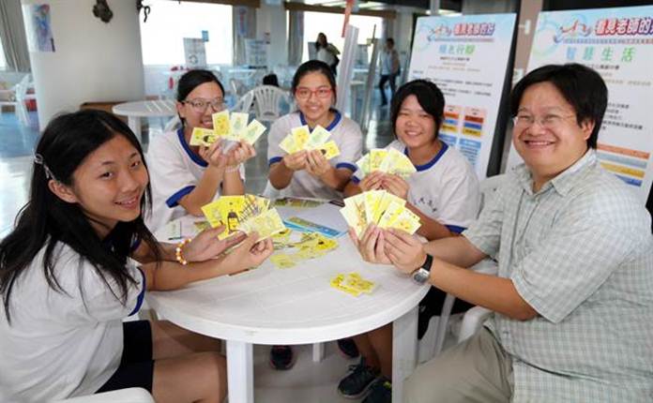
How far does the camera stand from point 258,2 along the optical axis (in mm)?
12797

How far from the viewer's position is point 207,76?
6.65ft

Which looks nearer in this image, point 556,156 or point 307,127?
point 556,156

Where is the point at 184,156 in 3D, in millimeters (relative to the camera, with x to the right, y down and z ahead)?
(-639, -204, 2092)

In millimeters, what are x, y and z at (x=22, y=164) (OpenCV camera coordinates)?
(-3587, -437, 5484)

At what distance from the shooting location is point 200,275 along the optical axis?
1.35 m

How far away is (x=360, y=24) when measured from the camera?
15.9 m

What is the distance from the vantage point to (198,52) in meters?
7.27

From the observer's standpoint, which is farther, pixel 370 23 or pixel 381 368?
pixel 370 23

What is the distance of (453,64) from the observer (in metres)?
3.04

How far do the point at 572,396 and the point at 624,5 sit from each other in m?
2.19

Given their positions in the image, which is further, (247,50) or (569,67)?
(247,50)

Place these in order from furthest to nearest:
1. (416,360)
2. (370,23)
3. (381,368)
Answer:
(370,23) > (381,368) > (416,360)

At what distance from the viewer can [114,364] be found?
1.33 metres

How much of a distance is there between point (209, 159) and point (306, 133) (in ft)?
1.39

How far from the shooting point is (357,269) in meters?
1.48

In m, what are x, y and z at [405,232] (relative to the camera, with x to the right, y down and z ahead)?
(0.23, 0.09, 1.33)

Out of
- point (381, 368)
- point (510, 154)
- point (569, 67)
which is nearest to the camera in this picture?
point (569, 67)

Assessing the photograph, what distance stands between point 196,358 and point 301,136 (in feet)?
3.32

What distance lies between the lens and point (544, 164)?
50.5 inches

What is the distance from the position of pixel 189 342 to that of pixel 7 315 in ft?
2.14

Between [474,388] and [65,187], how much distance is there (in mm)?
1223

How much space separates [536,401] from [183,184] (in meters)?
1.55
